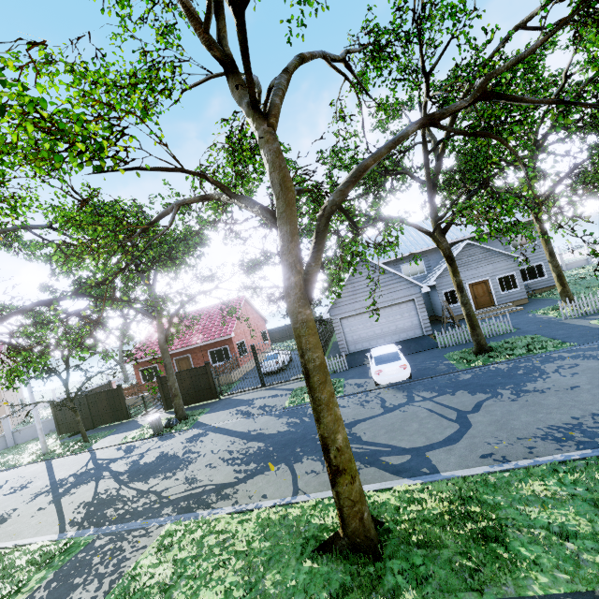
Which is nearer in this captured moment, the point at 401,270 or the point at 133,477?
the point at 133,477

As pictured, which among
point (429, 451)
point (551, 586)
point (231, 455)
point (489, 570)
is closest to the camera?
point (551, 586)

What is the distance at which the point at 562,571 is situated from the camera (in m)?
4.20

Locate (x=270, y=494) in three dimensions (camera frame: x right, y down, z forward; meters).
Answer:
(-0.80, 5.29, 8.12)

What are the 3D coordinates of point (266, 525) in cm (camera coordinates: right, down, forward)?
(-76, 516, 684)

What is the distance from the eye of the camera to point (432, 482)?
22.1 feet

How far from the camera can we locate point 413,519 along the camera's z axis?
19.3 ft

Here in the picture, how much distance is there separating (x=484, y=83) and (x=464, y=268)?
67.2 feet

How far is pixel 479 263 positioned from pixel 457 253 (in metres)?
1.91

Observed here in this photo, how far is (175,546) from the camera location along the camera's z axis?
22.9 feet

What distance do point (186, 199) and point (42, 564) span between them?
33.6 ft

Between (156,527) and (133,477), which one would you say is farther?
(133,477)

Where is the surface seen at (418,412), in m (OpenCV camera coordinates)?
(4.16, 3.93, 10.45)

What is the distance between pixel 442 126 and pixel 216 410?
1720 cm

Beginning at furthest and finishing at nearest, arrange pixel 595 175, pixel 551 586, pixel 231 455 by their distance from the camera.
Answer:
pixel 595 175, pixel 231 455, pixel 551 586

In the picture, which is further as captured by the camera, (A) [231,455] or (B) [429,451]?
(A) [231,455]

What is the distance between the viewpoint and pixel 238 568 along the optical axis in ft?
19.2

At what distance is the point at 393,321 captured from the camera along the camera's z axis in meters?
19.7

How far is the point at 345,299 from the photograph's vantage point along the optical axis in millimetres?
20062

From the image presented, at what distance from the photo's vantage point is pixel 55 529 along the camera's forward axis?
31.0 ft

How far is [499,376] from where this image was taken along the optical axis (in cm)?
1155

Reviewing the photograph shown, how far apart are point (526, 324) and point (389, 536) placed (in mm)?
16544

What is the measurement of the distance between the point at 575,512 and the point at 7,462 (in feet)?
91.1
